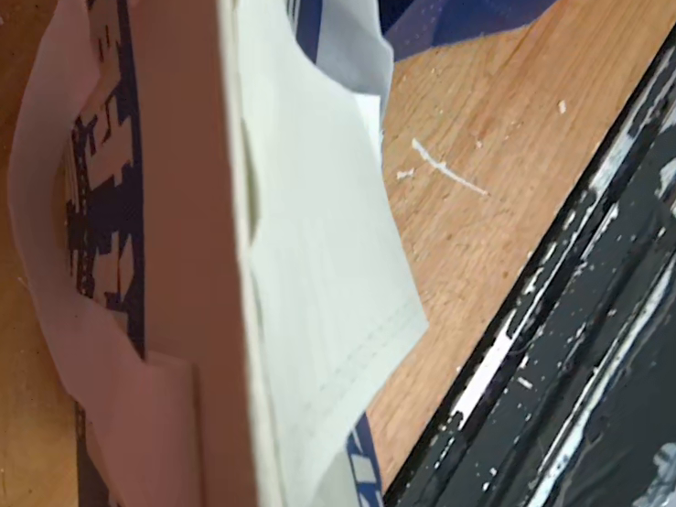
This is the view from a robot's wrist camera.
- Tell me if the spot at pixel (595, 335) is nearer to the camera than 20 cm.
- no
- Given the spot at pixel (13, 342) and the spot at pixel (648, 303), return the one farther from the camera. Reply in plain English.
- My answer is the spot at pixel (648, 303).
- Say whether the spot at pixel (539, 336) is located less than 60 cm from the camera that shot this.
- yes
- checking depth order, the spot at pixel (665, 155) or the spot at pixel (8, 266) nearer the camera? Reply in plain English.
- That's the spot at pixel (8, 266).
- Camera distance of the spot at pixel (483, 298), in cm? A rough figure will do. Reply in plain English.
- It's about 35 cm away.
